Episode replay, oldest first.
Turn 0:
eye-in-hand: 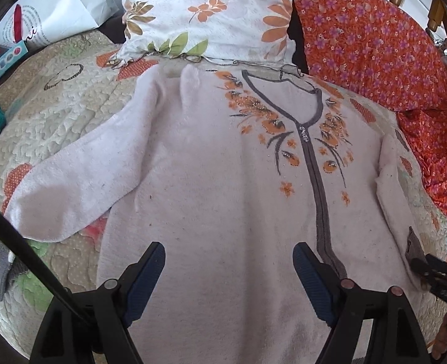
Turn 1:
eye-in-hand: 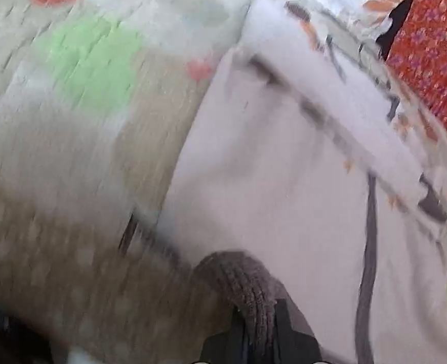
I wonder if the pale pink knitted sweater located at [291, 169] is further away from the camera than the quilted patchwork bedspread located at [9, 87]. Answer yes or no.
Yes.
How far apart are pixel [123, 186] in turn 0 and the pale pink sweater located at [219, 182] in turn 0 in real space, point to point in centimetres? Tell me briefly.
About 10.0 centimeters apart.
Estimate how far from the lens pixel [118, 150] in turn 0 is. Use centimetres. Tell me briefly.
Roughly 19.1 centimeters from the viewpoint.
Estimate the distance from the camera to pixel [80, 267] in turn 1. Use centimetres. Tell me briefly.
Roughly 16.5 centimeters.
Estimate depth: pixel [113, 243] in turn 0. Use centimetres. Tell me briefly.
About 14.1 centimeters.
